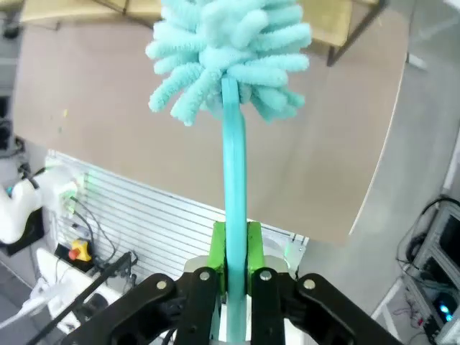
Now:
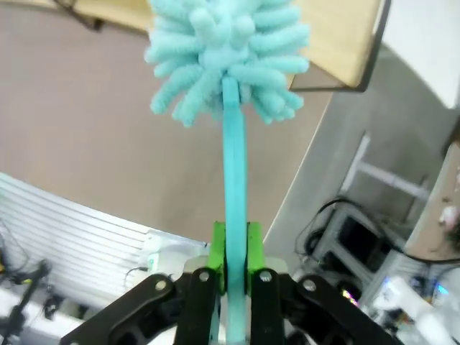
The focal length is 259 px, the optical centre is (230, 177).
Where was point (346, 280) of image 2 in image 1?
[445, 291]
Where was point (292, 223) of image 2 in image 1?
[394, 226]
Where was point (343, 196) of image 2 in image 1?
[446, 194]
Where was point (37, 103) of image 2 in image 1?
[119, 100]
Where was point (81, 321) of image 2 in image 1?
hidden
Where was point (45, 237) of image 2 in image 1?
[134, 230]
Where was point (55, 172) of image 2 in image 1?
[140, 161]
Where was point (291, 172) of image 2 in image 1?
[376, 151]
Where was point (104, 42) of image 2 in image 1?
hidden
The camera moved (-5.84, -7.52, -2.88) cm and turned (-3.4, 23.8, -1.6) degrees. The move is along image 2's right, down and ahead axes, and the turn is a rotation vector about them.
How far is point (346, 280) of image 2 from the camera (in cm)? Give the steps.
Same point in image 1: (445, 291)
Lens distortion: too large to triangulate
Depth: about 179.4 cm
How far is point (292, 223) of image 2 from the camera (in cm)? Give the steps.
Same point in image 1: (394, 226)
Lens distortion: too large to triangulate
Depth: about 169.6 cm
